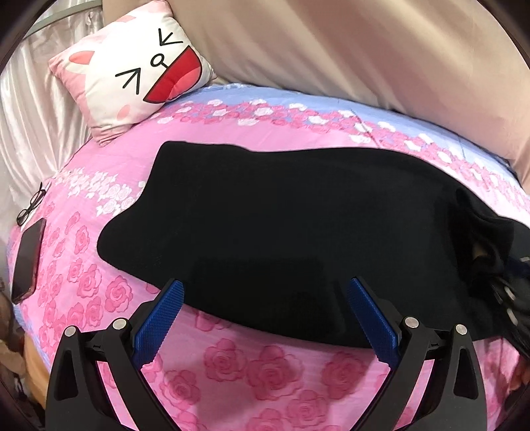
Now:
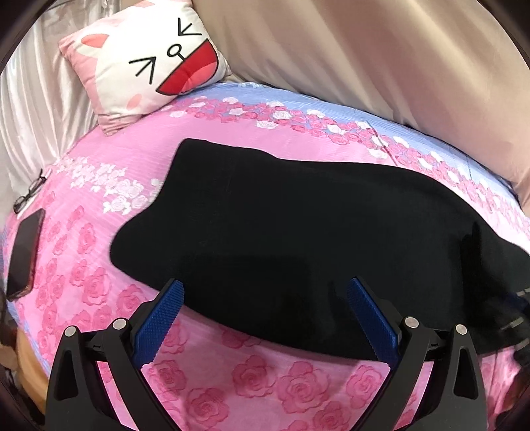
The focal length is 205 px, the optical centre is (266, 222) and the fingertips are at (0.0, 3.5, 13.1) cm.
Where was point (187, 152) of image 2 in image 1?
[166, 153]
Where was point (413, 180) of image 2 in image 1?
[398, 162]
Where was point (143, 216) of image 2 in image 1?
[127, 214]
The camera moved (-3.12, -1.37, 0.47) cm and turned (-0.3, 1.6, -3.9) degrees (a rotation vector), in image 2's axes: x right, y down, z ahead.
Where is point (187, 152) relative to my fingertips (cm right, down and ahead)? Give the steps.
In image 1: (166, 153)
Lens distortion: too large to triangulate
Depth ≈ 21.0 cm
Right of the camera ≈ -8.8 cm
Down from the camera ≈ -8.0 cm
Offset = (right, down, depth) − fingertips = (-8.8, -8.0, 21.0) − (0.0, 3.5, 13.1) = (-8.8, -11.5, 7.9) cm
Would closing now pinch that exact spot? no
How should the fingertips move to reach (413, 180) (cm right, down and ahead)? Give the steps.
In image 1: (398, 162)
Lens distortion: too large to triangulate
Depth ≈ 21.3 cm
Right of the camera ≈ 19.2 cm
Down from the camera ≈ -5.5 cm
Offset = (right, down, depth) − fingertips = (19.2, -5.5, 21.3) − (0.0, 3.5, 13.1) = (19.2, -9.0, 8.2) cm
Would closing now pinch that exact spot? no
